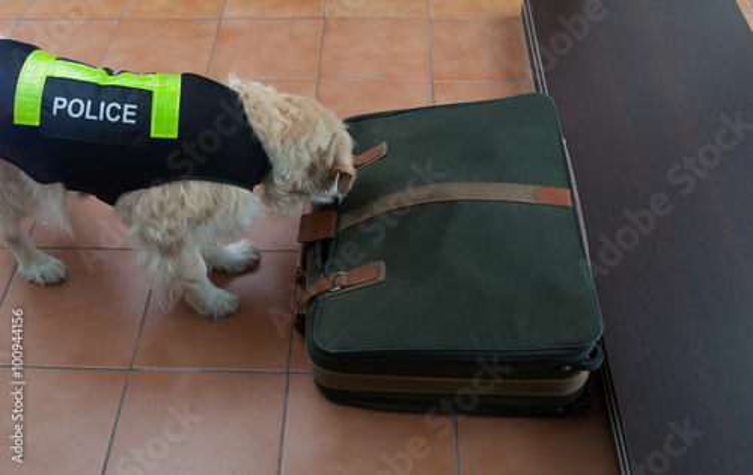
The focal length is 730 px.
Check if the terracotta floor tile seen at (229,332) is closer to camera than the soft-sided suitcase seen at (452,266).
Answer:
no
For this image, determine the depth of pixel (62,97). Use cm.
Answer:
117.7 cm
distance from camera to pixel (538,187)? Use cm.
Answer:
132.6 cm
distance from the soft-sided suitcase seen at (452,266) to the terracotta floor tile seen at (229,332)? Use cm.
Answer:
51.8 cm
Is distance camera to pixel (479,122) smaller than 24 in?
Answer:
no
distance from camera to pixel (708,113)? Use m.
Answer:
1.476 m
